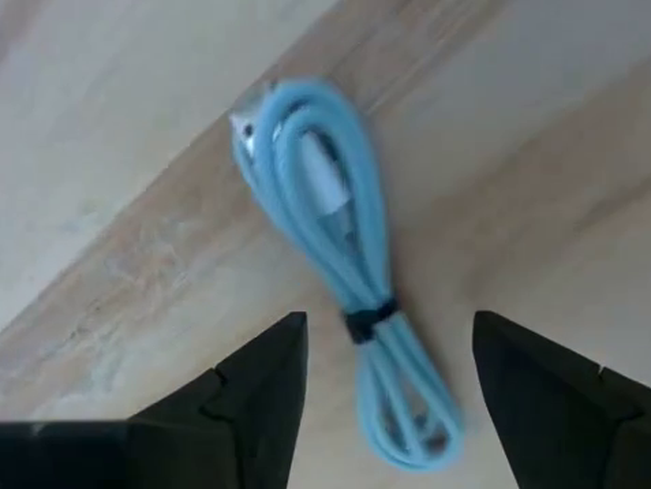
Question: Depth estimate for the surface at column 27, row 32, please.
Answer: About 9.6 centimeters.

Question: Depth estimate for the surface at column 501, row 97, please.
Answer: About 8.2 centimeters.

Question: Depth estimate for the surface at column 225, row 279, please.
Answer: About 11.3 centimeters.

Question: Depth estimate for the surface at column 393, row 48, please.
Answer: About 8.2 centimeters.

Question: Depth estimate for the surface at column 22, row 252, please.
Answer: About 12.3 centimeters.

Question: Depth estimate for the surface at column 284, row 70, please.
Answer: About 8.8 centimeters.

